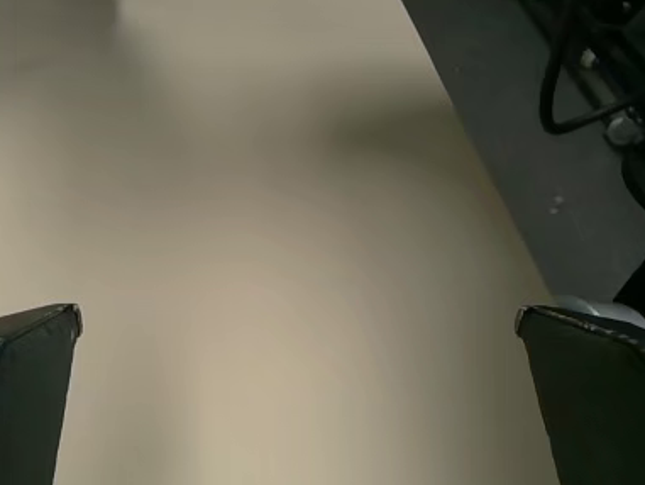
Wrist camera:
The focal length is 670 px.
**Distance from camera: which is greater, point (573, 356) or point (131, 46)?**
point (131, 46)

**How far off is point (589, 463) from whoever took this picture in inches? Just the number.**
3.4

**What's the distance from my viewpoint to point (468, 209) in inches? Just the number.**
11.3

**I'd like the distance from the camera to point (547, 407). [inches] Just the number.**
3.9

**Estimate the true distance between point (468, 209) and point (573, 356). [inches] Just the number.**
7.8

